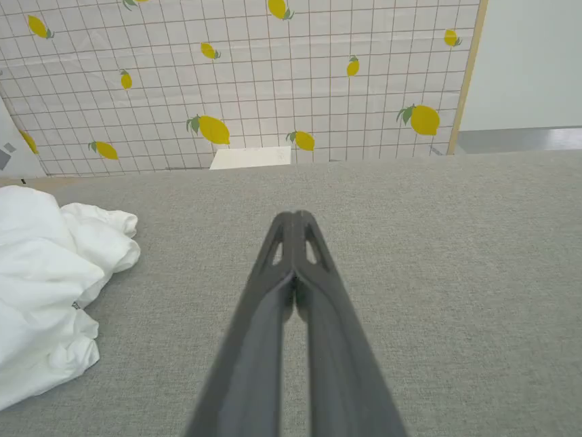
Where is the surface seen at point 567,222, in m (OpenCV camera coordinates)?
(0.268, 0.004, 0.325)

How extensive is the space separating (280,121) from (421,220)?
67.8cm

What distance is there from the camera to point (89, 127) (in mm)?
941

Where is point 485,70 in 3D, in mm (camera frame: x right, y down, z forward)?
(598, -457, 1010)

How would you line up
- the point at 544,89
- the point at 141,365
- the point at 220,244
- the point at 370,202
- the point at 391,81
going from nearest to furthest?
the point at 141,365, the point at 220,244, the point at 370,202, the point at 391,81, the point at 544,89

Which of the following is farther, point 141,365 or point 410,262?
point 410,262

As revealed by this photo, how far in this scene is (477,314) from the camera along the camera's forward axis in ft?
0.81

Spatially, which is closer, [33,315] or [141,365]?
[33,315]

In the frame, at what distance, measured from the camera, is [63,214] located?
0.28 metres

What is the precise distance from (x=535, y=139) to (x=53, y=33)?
1.51m

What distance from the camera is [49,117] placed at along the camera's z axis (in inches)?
36.17

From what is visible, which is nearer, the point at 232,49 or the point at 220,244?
the point at 220,244

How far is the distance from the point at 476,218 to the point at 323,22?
653 millimetres

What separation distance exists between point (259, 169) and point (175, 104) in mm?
588

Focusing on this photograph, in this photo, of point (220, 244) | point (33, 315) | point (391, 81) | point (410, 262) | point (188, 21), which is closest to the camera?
point (33, 315)

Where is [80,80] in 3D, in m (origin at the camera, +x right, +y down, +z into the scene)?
(-0.572, -0.373, 0.852)

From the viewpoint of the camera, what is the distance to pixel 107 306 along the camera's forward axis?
27.4cm

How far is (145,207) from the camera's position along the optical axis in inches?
15.29

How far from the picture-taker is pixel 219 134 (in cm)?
95.8

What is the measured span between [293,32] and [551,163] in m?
0.62

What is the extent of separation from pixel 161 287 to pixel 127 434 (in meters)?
0.11

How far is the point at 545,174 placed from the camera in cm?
40.2

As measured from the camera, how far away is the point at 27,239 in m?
0.24
